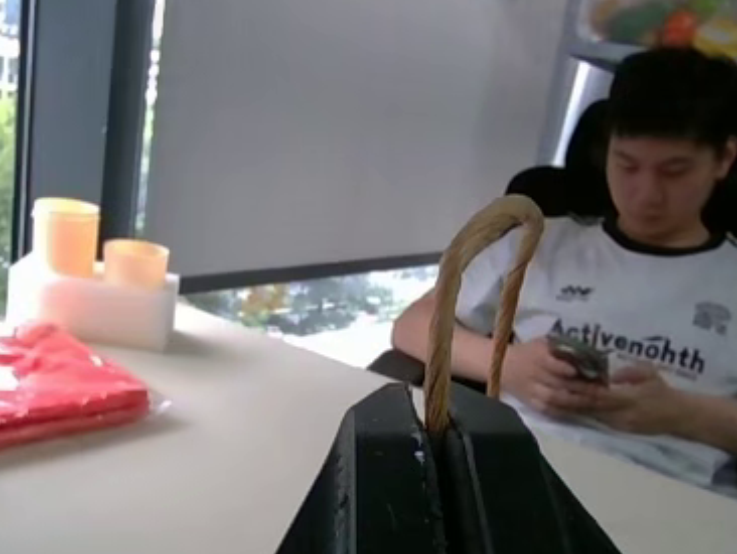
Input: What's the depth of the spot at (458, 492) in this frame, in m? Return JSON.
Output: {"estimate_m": 0.070}
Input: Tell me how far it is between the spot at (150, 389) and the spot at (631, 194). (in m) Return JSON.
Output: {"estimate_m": 0.705}
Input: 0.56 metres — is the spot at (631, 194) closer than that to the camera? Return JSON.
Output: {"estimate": false}
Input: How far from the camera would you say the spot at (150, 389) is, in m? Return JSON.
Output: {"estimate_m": 0.660}
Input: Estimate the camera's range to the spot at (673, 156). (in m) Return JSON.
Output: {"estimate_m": 1.045}
